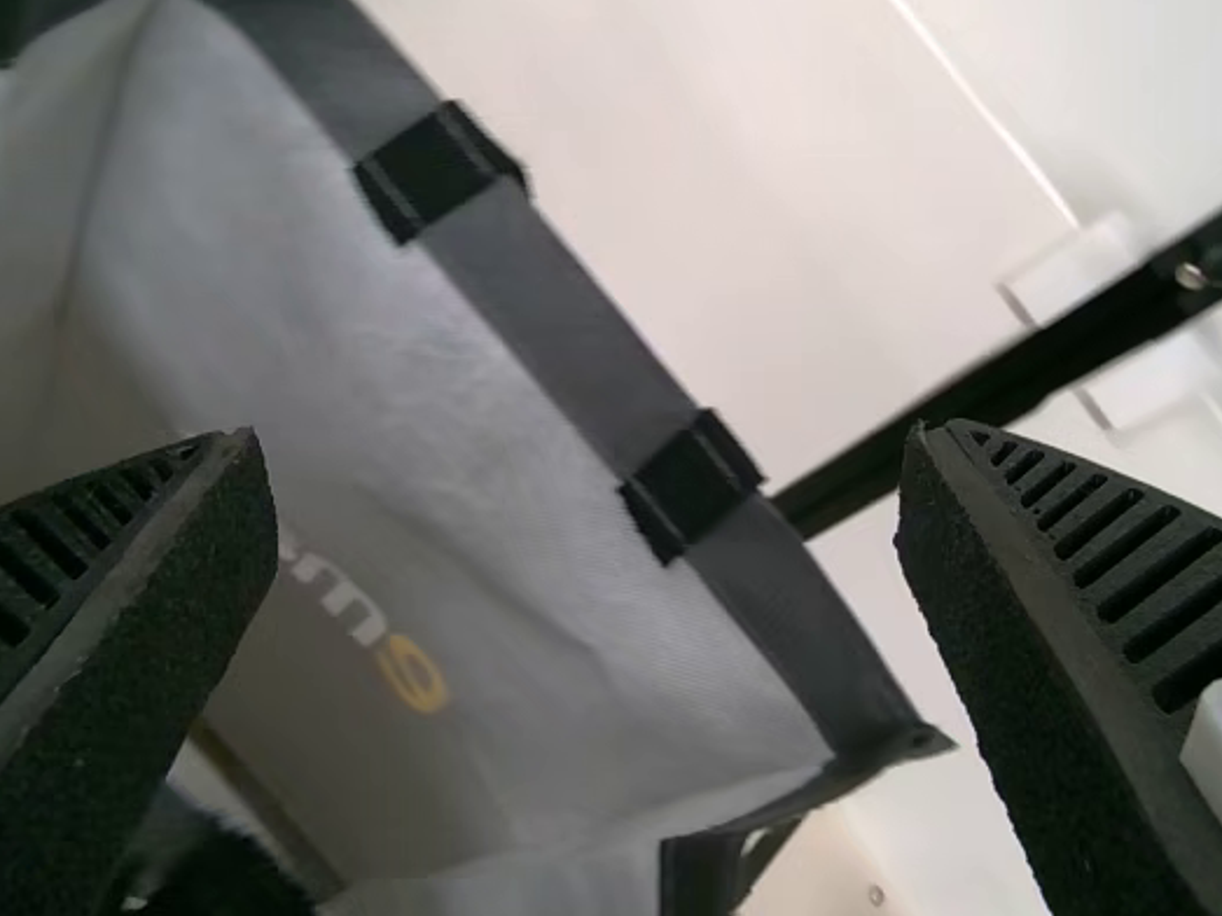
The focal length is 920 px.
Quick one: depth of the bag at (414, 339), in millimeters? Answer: 263
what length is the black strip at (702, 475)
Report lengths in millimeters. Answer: 37
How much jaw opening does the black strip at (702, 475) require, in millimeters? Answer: 26
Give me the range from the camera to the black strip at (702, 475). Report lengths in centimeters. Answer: 25
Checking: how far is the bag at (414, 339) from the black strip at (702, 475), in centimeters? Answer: 9
